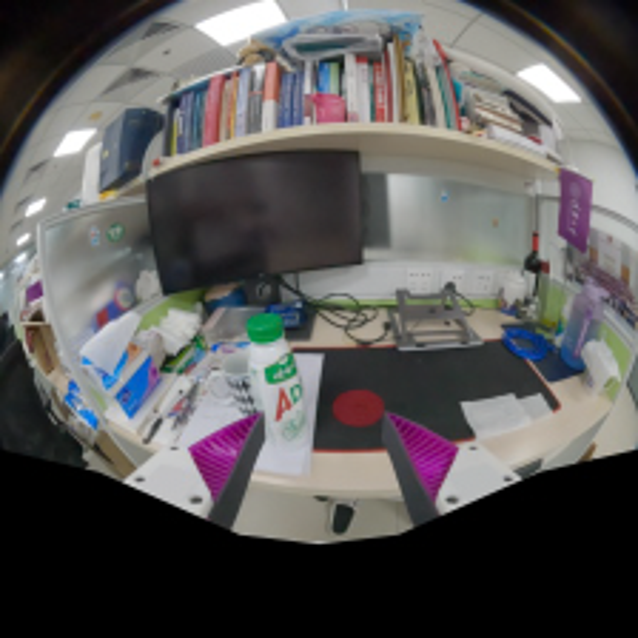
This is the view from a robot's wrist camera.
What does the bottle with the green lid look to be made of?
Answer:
It looks to be made of plastic.
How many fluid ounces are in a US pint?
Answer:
There are 16 US fluid ounces in a US pint.
What is the true 3D distance from the black mat near (442, 380) to the pale desk near (320, 491)?
Answer:
355 millimeters
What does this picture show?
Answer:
It shows a cluttered office desk with a monitor, a bottle and a shelf of books above, seen from behind the two jaws of a gripper.
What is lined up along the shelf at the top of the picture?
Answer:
A row of books
The pale desk near (320, 491) or point (314, 351): which one is farther away from the camera?
Answer:
point (314, 351)
Using depth, how far is the dark monitor near (257, 215) from point (351, 129)?
Answer:
329 millimeters
The dark monitor near (257, 215) or the white plastic bottle near (280, 408), farther from camera?
Answer:
the dark monitor
